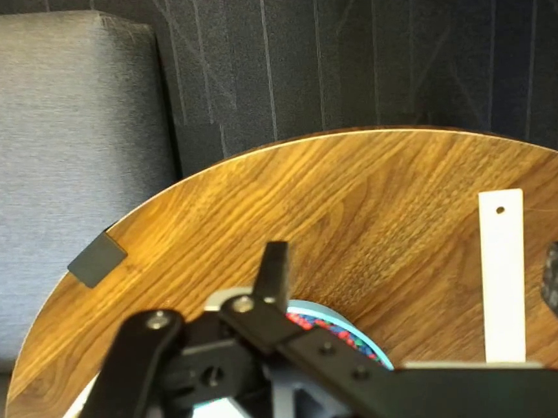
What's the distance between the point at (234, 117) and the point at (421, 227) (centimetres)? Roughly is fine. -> 115 cm
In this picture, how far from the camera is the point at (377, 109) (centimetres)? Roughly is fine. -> 137 cm
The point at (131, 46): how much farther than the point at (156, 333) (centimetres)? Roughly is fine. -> 108 cm
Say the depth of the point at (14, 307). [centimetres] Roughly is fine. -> 124 cm
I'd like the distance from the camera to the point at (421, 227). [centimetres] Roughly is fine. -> 37 cm
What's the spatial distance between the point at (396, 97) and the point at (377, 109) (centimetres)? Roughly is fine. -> 6 cm
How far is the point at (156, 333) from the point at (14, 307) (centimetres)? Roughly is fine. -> 131 cm
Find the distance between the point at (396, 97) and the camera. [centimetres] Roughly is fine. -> 136 cm
